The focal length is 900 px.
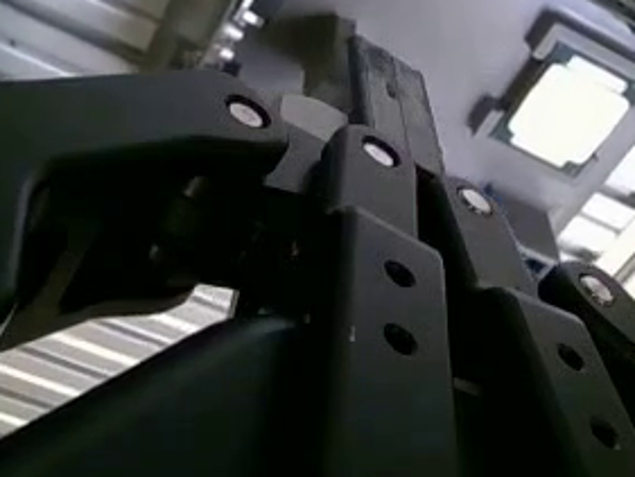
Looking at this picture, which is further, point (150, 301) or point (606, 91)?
point (606, 91)

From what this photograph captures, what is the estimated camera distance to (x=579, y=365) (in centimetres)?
9.5

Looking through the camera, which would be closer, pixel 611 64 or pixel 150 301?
pixel 150 301

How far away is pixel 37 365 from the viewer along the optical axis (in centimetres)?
50.3

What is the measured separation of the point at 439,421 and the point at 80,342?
44.1 cm

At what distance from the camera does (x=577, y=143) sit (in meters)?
0.389

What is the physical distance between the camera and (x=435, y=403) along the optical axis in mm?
78

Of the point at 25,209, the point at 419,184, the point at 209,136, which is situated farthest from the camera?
the point at 419,184

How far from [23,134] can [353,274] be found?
35 millimetres

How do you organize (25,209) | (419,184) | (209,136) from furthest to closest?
1. (419,184)
2. (209,136)
3. (25,209)

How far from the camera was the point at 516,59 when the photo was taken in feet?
1.240

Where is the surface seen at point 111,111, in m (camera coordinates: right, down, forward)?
(-0.022, -0.014, 0.097)

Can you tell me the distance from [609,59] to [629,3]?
27mm

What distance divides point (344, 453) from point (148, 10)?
33.6cm

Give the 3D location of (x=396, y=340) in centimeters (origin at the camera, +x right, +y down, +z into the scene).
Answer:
(0.7, 0.9, 8.6)

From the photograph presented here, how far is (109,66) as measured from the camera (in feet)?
1.292

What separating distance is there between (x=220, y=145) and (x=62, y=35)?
308 millimetres

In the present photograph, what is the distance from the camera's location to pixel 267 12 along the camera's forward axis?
291 mm

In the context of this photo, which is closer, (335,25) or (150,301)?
(150,301)

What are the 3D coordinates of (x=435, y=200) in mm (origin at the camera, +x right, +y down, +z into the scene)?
(16, -5, 124)

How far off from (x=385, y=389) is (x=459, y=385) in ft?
0.075

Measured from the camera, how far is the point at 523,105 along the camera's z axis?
37.6cm

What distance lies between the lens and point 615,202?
434mm
